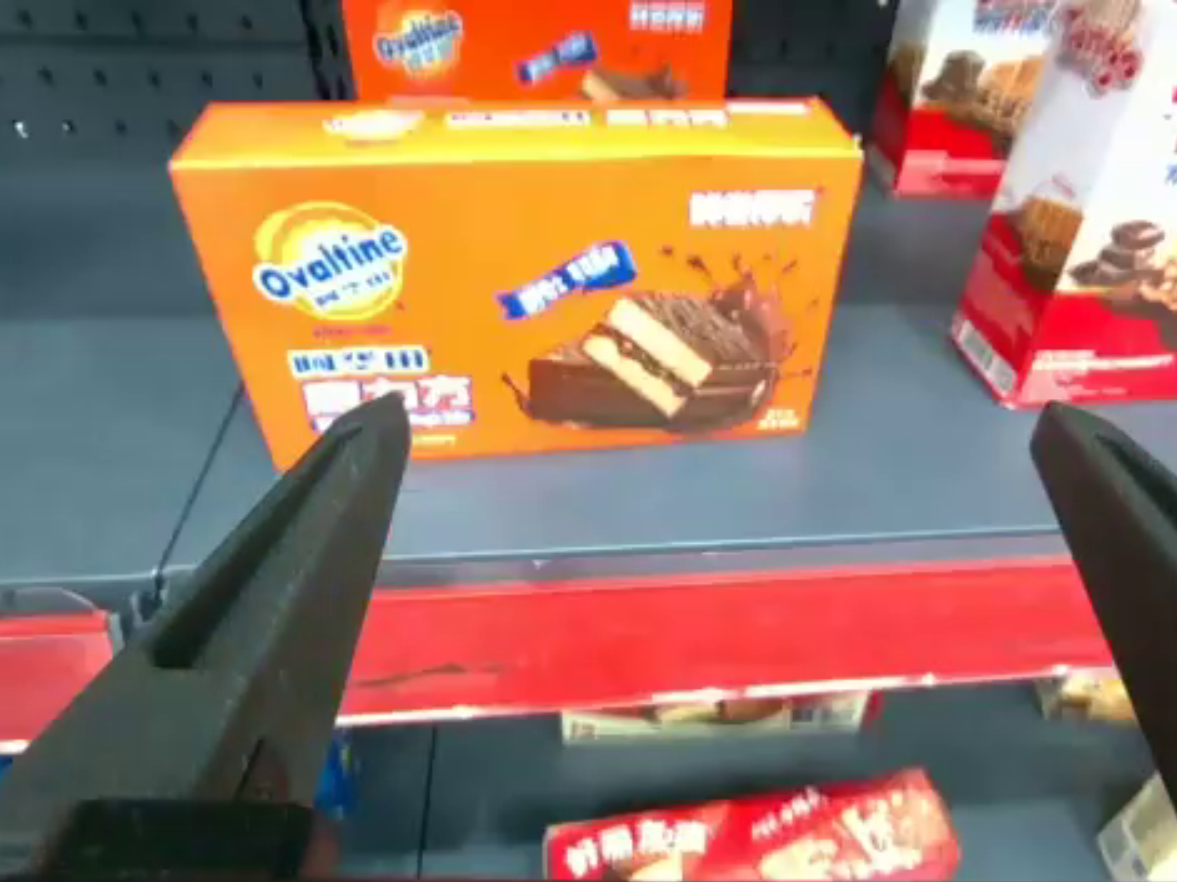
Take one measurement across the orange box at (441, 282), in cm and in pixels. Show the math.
Real size ~ 18.5 cm
Endpoints: (209, 285), (834, 277)
Size in the image = sqrt((834 - 209)**2 + (285 - 277)**2) = 625 px
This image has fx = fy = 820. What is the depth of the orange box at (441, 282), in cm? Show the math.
Distance from the camera = focal length * real size / size in the image = 820 * 18.5 / 625 = 24.3 cm
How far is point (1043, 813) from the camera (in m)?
0.63
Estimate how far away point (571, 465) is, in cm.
27.9
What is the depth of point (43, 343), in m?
0.31
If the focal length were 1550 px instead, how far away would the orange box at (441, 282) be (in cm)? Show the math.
Distance from the camera = focal length * real size / size in the image = 1550 * 18.5 / 625 = 45.9 cm
